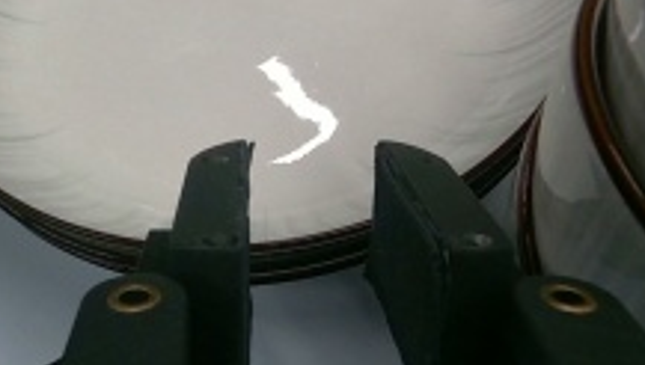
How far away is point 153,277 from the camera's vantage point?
0.238 ft

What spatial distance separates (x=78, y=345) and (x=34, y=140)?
13.0cm

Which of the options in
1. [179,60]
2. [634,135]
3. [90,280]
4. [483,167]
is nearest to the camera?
[634,135]

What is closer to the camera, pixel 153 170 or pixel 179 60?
pixel 153 170

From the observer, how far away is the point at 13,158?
165 mm

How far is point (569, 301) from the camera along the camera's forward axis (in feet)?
0.24

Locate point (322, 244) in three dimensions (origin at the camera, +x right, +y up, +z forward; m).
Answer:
(0.000, -0.011, 0.116)

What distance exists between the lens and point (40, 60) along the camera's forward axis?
194mm

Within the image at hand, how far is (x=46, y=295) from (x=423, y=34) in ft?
0.44

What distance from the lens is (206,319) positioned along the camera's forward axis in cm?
7.5

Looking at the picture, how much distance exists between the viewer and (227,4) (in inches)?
8.49

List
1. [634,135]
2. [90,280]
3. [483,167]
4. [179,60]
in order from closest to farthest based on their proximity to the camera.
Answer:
[634,135], [483,167], [90,280], [179,60]

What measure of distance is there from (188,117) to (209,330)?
0.412 feet

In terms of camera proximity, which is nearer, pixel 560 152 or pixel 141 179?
pixel 560 152

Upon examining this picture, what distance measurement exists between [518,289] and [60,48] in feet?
0.57

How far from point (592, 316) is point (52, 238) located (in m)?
0.12

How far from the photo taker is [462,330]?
0.07m

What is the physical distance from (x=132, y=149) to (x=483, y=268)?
135 millimetres

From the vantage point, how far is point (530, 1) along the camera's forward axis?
18.0 centimetres

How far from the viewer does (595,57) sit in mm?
88

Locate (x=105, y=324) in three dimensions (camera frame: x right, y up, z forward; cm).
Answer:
(-2.2, -1.5, 6.5)

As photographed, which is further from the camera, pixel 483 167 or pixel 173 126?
pixel 173 126

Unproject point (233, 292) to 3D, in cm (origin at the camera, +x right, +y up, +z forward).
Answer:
(-1.1, -1.3, 7.5)
